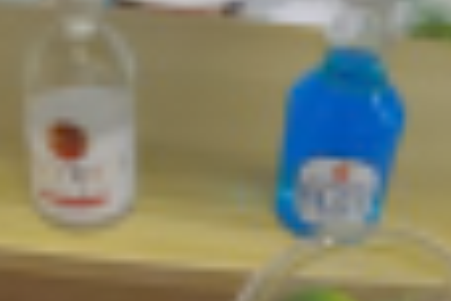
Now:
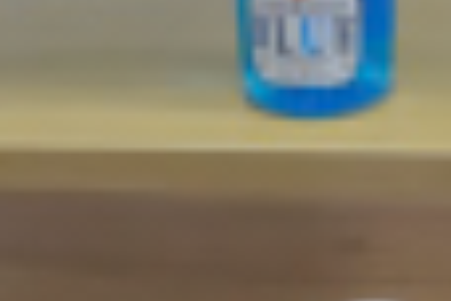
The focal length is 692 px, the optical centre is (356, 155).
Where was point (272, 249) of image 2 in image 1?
hidden
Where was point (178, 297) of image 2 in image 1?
[140, 290]
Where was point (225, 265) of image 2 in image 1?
hidden
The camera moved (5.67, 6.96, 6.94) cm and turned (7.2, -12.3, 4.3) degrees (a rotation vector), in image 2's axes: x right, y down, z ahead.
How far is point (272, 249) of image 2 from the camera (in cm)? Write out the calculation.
Same point in image 1: hidden, so can't triangulate
Depth ≈ 38.6 cm
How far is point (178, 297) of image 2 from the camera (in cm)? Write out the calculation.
Same point in image 1: (140, 290)
Lens distortion: too large to triangulate
Depth ≈ 35.0 cm
